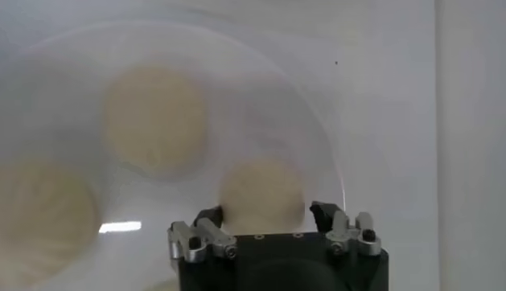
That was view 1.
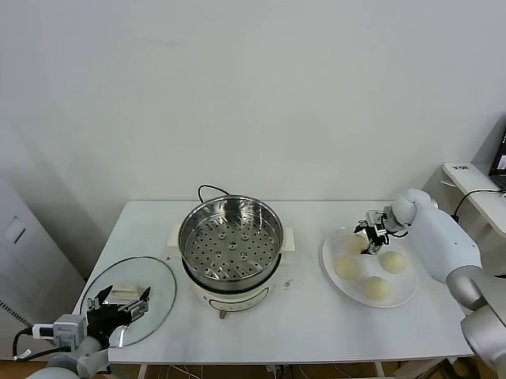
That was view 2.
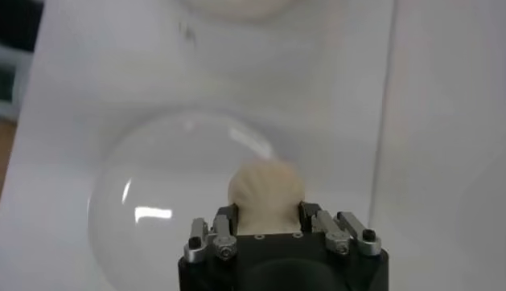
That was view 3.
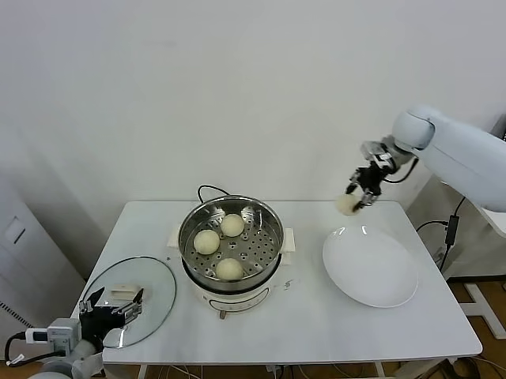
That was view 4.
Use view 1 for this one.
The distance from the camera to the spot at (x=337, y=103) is 29.6 centimeters.
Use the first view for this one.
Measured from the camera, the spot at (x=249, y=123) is 25.6 centimeters away.
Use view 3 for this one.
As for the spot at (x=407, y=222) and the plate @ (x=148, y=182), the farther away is the spot at (x=407, y=222).
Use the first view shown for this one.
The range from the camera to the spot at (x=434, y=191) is 33.4 centimeters.
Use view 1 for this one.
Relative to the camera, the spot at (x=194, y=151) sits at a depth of 23.8 centimeters.
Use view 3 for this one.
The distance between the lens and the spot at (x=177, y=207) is 43.0 centimeters.
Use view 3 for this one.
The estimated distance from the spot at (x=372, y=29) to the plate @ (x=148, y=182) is 51.8 centimeters.
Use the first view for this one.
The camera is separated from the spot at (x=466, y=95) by 35.2 centimeters.
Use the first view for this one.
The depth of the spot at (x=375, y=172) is 30.7 centimeters.
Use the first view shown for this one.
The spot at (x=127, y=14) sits 23.2 centimeters from the camera.
